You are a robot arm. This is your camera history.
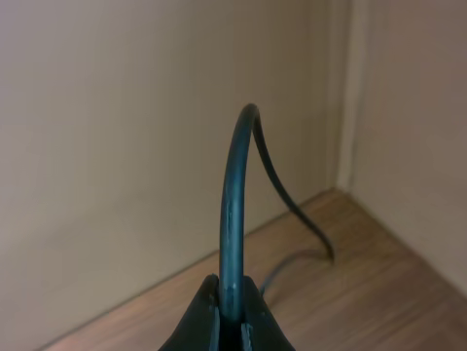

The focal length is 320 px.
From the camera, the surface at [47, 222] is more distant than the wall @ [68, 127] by six centimetres.
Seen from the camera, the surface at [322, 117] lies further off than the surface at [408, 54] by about thirteen centimetres.
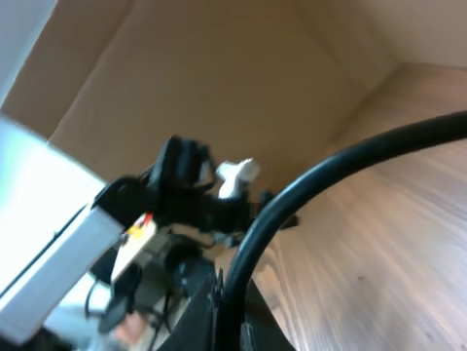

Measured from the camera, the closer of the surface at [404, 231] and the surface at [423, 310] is the surface at [423, 310].
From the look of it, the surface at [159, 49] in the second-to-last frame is thirty-three centimetres from the camera.
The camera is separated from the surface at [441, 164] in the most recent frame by fifty-seven centimetres.
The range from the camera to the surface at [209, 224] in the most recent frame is forty-five centimetres.
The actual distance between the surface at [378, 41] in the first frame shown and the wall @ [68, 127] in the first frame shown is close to thirty-eight centimetres.
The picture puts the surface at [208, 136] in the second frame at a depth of eighty-five centimetres.
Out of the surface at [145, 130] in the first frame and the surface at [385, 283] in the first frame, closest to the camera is the surface at [145, 130] in the first frame.
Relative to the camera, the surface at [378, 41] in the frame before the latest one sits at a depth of thirty-nine centimetres.
